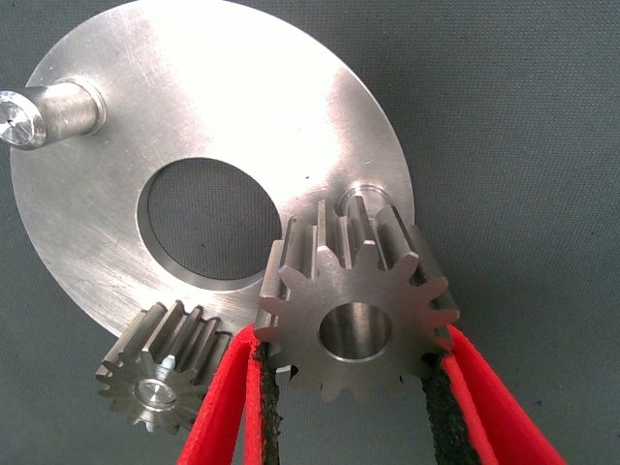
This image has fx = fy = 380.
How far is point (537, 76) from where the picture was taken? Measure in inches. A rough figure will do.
4

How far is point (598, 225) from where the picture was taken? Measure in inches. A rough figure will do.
5

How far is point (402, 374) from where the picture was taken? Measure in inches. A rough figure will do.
3

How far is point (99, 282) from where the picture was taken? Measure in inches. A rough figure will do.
6

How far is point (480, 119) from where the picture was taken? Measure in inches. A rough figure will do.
4

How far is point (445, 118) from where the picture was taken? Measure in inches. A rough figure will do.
4

